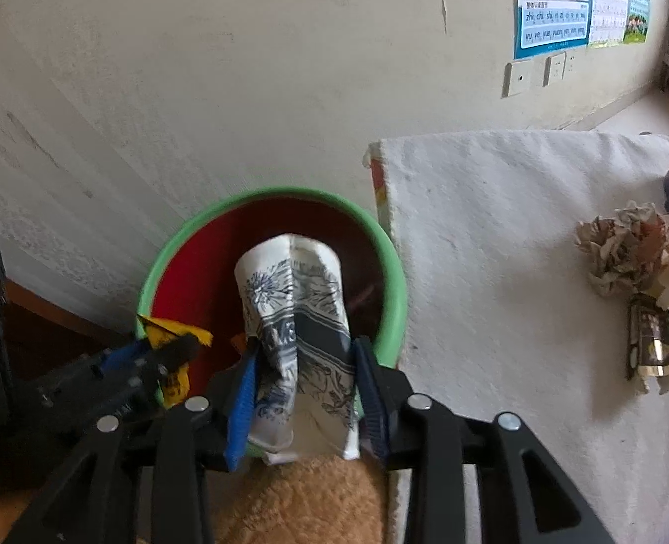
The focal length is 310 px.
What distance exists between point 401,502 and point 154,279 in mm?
298

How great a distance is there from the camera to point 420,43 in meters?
0.365

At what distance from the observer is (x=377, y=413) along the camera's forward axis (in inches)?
3.09

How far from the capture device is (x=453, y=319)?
221 mm

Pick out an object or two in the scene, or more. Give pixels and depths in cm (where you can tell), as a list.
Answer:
- white-clothed table (509, 253): 23.1 cm
- crushed blue-and-white paper cup (295, 314): 11.6 cm
- dark foil wrapper (652, 343)

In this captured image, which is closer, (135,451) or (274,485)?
(135,451)

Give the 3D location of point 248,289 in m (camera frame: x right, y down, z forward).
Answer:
(-0.032, 0.007, 0.112)

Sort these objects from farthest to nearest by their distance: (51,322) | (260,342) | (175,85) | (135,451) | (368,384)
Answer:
(51,322)
(175,85)
(260,342)
(368,384)
(135,451)

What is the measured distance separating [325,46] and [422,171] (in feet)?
0.733

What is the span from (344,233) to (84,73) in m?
0.361

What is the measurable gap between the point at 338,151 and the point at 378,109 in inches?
3.84

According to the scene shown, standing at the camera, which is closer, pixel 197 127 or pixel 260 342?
pixel 260 342

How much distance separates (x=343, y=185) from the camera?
1.804 feet

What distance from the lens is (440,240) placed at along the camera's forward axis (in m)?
0.253

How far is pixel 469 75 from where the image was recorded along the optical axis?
44.5 cm

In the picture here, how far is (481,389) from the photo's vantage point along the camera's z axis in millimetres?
193

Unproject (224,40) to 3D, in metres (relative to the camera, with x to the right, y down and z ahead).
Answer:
(-0.123, -0.276, 0.269)

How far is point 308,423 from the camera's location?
0.112 m
